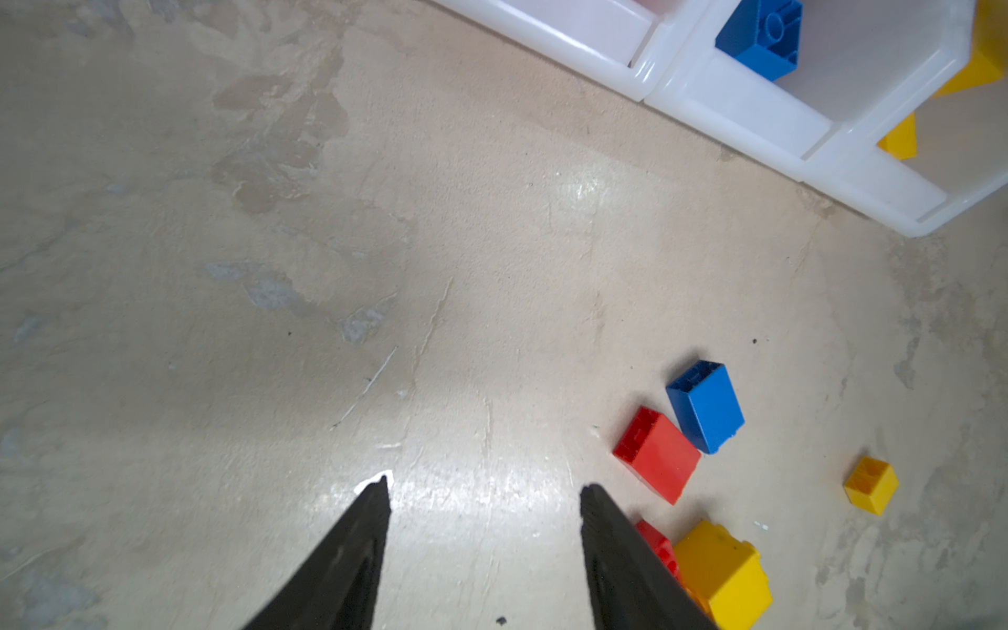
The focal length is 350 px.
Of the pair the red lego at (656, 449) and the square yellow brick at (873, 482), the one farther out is the square yellow brick.
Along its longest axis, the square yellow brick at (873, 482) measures 35 millimetres.
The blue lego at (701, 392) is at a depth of 197 millimetres.
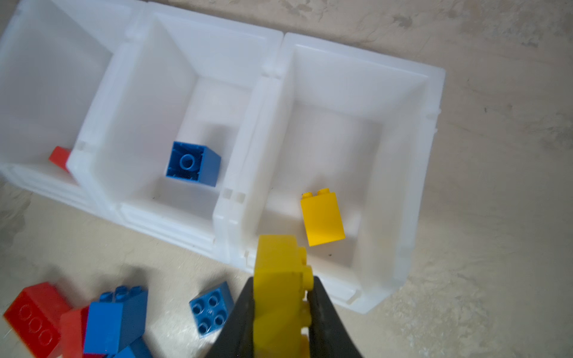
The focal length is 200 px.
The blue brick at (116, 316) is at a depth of 184 millimetres.
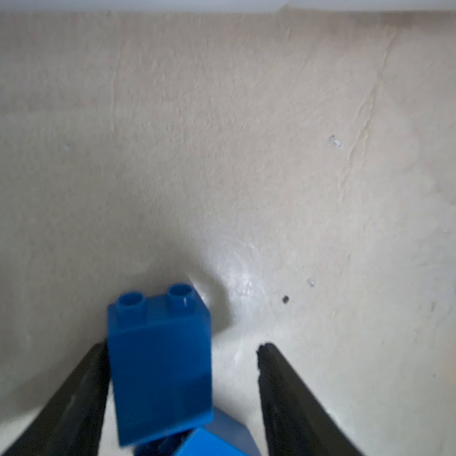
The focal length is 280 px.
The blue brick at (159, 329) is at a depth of 80 millimetres.
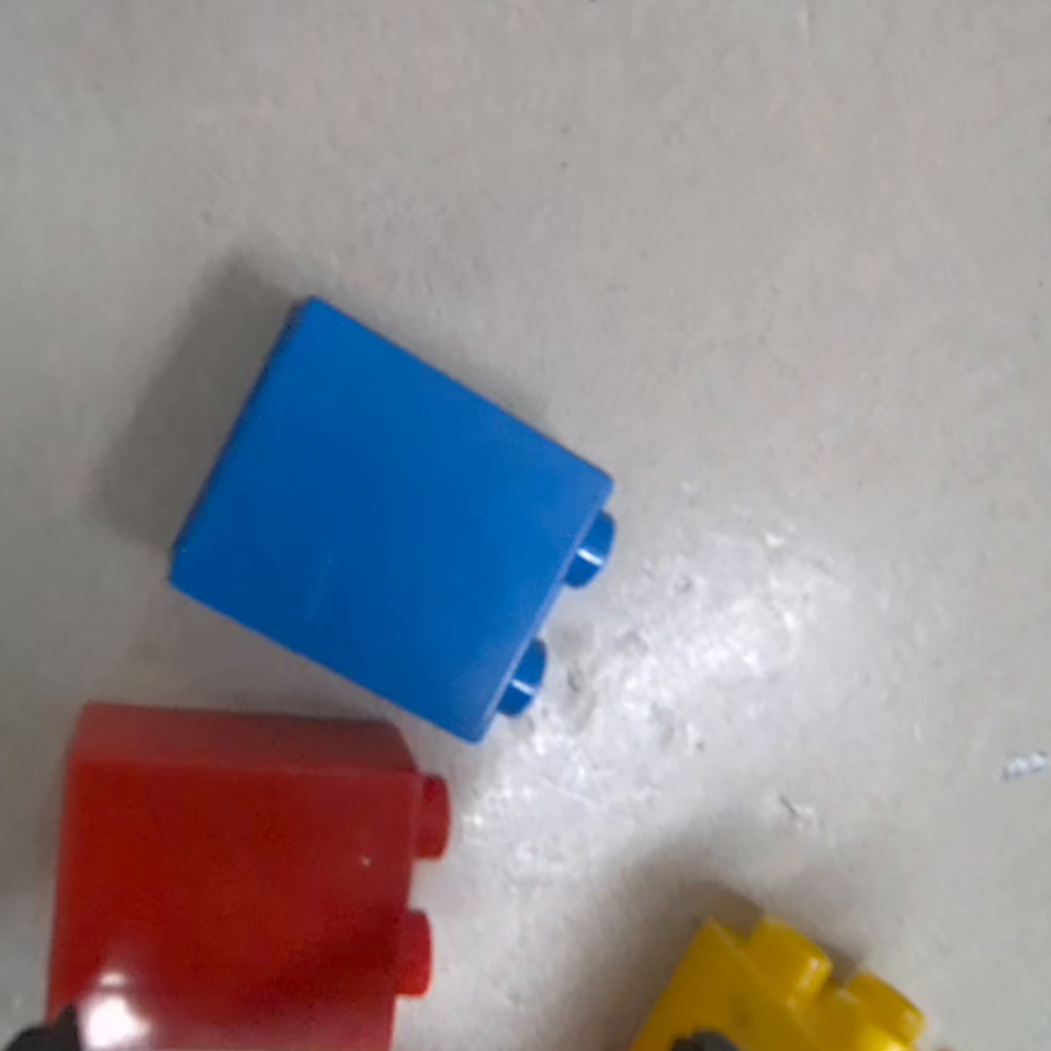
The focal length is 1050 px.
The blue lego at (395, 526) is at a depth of 110 millimetres.
